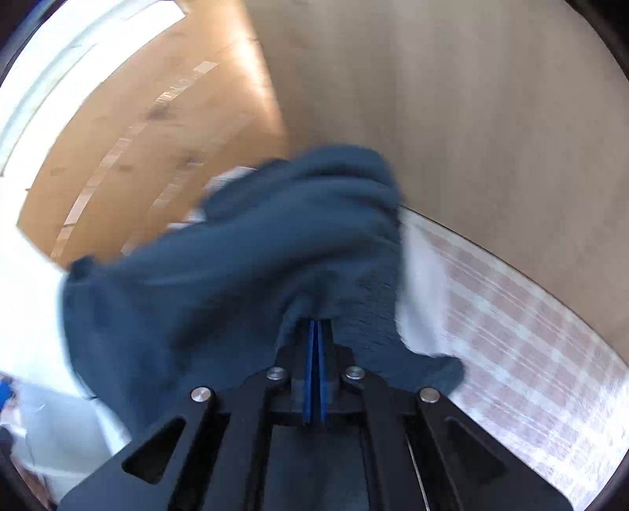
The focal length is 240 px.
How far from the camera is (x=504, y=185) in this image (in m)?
0.13

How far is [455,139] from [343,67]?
10.8cm

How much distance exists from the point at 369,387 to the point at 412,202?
0.634ft

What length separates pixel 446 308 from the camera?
0.560 feet

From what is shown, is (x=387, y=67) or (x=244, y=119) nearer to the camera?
(x=387, y=67)

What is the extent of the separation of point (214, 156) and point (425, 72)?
0.25 m

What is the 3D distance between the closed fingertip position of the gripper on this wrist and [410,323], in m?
0.07

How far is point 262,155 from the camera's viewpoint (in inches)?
11.48

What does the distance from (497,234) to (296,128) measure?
247 mm

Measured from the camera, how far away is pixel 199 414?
5.8 cm

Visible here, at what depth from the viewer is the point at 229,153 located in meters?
0.27

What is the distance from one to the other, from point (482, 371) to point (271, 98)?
35.9cm

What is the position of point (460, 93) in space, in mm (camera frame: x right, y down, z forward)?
(93, -110, 105)

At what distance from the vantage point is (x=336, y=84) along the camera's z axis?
6.75 inches

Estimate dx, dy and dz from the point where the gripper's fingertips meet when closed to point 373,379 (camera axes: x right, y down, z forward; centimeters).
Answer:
(2.0, 0.4, -5.2)

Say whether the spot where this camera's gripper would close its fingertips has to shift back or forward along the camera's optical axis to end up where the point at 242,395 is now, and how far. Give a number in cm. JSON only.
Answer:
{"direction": "back", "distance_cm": 6.1}

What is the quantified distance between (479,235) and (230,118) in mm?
297

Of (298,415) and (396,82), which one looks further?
(396,82)

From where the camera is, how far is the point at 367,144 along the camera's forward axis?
20.7cm

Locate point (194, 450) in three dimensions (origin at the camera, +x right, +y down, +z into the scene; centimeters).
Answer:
(-3.2, 4.9, 4.4)

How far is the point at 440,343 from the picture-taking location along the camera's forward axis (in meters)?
0.15

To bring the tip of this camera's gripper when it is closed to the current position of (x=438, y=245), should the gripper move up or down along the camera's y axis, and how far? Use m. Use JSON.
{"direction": "up", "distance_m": 0.053}

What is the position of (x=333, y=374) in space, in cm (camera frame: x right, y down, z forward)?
(0.7, 3.9, 8.0)

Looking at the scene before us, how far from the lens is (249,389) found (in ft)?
0.23

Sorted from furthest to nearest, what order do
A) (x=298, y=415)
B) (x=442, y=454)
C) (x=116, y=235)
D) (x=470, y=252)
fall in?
(x=116, y=235)
(x=470, y=252)
(x=298, y=415)
(x=442, y=454)

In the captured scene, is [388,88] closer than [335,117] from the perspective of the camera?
Yes

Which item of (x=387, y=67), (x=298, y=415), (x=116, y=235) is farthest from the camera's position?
(x=116, y=235)
